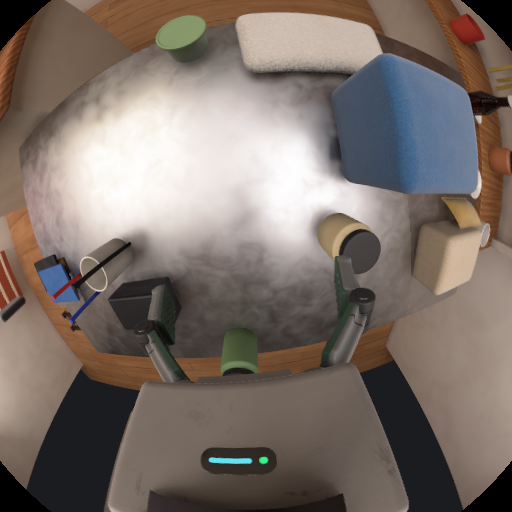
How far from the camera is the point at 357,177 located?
31.9cm

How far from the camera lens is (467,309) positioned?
0.74 metres

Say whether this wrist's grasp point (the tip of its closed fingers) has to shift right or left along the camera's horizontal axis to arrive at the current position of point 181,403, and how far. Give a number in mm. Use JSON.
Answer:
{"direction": "left", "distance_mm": 18}

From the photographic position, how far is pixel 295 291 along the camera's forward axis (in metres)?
0.51

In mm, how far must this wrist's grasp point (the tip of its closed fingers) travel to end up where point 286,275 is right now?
340

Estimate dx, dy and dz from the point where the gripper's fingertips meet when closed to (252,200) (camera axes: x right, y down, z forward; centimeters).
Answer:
(-0.3, -14.1, 25.3)

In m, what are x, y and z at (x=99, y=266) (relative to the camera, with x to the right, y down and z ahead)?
(-0.316, 0.021, 0.311)

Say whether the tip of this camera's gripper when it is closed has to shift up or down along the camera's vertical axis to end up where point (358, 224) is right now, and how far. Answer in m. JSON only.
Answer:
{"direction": "up", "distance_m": 0.082}

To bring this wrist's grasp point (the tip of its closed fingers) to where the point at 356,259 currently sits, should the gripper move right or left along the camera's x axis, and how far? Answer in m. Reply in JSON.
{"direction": "right", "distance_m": 0.188}

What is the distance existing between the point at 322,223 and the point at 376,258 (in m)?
0.14

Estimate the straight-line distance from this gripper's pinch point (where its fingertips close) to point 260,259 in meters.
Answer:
0.31

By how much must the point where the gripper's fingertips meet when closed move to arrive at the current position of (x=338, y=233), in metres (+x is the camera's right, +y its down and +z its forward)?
(0.158, -0.064, 0.187)

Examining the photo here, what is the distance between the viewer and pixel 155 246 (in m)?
0.44

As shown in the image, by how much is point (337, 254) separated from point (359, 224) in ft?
0.24

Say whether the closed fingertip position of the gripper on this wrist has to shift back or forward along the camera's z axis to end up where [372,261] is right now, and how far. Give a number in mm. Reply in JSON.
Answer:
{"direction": "forward", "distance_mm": 175}

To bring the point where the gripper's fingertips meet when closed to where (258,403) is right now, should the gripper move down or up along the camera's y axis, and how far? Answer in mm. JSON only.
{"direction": "down", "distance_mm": 19}

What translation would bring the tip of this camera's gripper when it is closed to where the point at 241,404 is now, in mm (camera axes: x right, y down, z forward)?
(1, 20, -111)

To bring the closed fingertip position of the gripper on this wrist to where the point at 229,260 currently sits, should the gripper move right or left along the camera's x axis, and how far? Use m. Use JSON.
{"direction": "left", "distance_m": 0.058}

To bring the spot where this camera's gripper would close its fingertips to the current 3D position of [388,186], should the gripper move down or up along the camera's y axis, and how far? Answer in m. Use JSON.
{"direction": "up", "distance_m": 0.128}

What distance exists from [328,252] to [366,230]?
9.4 cm
